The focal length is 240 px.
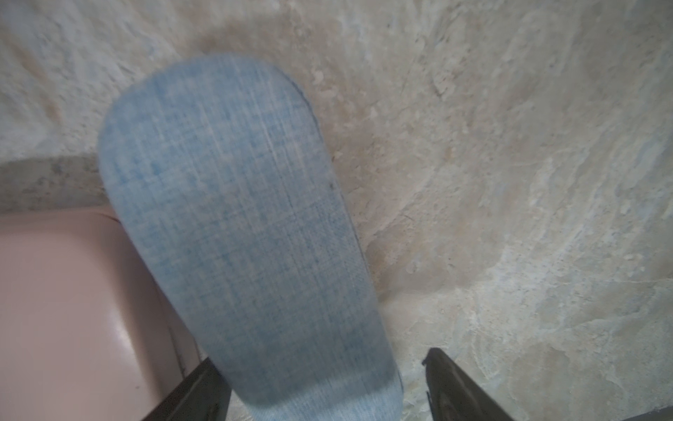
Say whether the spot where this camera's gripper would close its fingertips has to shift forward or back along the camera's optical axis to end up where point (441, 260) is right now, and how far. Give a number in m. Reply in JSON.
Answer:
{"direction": "forward", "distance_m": 0.021}

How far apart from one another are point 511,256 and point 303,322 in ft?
0.37

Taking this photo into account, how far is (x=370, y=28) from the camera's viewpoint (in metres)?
0.09

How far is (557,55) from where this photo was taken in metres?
0.10

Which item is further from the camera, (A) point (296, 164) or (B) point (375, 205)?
(B) point (375, 205)

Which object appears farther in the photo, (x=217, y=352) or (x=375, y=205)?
(x=375, y=205)

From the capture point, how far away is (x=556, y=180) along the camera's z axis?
0.11m

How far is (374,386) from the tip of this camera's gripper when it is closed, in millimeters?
20

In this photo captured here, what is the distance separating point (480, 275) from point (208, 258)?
12.7 cm

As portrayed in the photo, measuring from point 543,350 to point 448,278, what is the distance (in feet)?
0.29

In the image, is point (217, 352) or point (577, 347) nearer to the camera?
point (217, 352)

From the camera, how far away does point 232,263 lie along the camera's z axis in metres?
0.07

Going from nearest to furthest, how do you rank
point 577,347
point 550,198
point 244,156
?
point 244,156 < point 550,198 < point 577,347

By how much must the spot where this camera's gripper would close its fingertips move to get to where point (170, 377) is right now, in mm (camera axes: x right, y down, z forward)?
(-55, 0, -13)

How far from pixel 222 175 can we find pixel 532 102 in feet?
0.41

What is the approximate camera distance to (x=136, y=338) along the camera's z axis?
0.07 meters

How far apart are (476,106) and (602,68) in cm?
5.7

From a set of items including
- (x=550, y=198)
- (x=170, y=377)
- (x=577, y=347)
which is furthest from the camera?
(x=577, y=347)

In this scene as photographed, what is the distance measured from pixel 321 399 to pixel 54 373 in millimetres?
87

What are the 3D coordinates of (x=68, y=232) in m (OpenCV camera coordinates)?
(-0.070, 0.003, 0.064)

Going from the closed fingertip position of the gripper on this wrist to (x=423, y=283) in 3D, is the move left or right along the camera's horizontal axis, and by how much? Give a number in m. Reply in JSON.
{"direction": "right", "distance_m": 0.048}

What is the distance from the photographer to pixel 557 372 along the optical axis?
152mm

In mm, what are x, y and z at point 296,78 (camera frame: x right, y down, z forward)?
(-11, -49, 86)

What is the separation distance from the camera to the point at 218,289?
6.8 centimetres

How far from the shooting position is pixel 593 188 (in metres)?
0.12

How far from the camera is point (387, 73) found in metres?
0.09

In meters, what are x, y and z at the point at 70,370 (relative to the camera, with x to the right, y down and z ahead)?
(-0.082, 0.044, 0.074)
